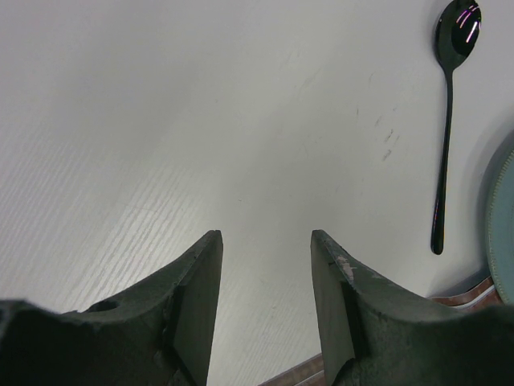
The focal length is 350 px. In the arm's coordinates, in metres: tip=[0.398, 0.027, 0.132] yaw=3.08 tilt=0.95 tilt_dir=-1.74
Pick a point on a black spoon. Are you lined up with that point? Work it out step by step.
Black spoon: at (457, 31)
Where the gripper would land if lowered straight down: (243, 227)
Gap right in the picture: about 0.172 m
Gap up in the picture: about 0.156 m
Picture right, in the arm's axes = (cos(yaw), sin(yaw)) = (cos(3.08), sin(3.08)) = (-0.998, 0.062)
Picture up, in the arm's axes = (-sin(yaw), cos(yaw)) = (-0.062, -0.998)
Move = gap right * picture right + gap up * picture up = 0.172 * (-0.998, 0.062) + 0.156 * (-0.062, -0.998) = (-0.181, -0.145) m
New position = tip + move = (0.398, 0.027) + (-0.181, -0.145) = (0.217, -0.118) m
Length of the move = sqrt((-0.181)^2 + (-0.145)^2) = 0.232 m
Lined up (within 0.02 m)? 0.232 >= 0.02, so no
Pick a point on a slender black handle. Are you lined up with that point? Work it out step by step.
Slender black handle: at (438, 213)
Where the gripper would land if lowered straight down: (243, 227)
Gap right in the picture: about 0.164 m
Gap up in the picture: about 0.009 m
Picture right, in the arm's axes = (cos(yaw), sin(yaw)) = (cos(3.08), sin(3.08)) = (-0.998, 0.062)
Picture up, in the arm's axes = (-sin(yaw), cos(yaw)) = (-0.062, -0.998)
Move = gap right * picture right + gap up * picture up = 0.164 * (-0.998, 0.062) + 0.009 * (-0.062, -0.998) = (-0.164, 0.001) m
New position = tip + move = (0.398, 0.027) + (-0.164, 0.001) = (0.234, 0.028) m
Length of the move = sqrt((-0.164)^2 + 0.001^2) = 0.164 m
Lined up (within 0.02 m)? 0.164 >= 0.02, so no
